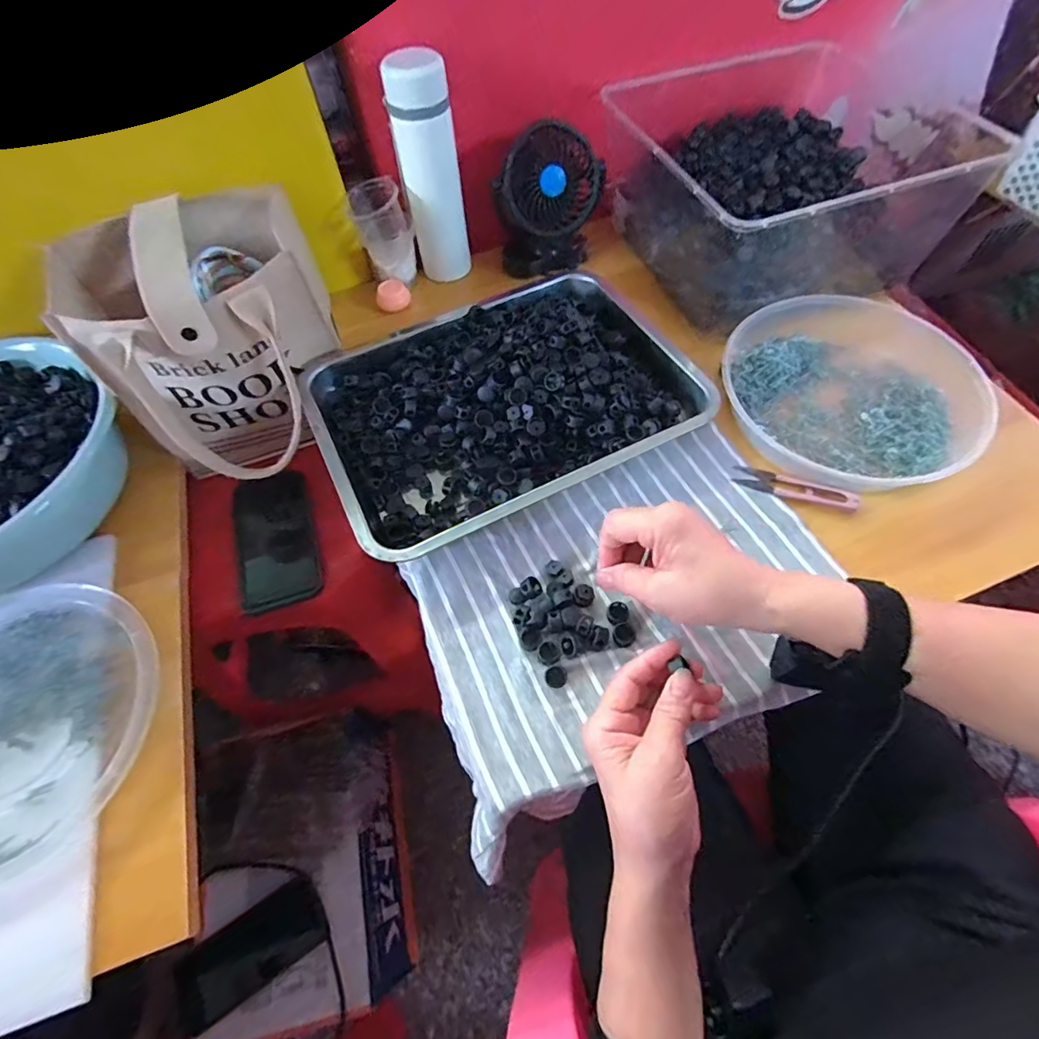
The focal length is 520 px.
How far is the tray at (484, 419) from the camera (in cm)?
50.6
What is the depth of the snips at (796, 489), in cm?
46.4
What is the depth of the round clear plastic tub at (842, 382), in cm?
49.5
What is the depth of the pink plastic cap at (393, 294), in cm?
61.6
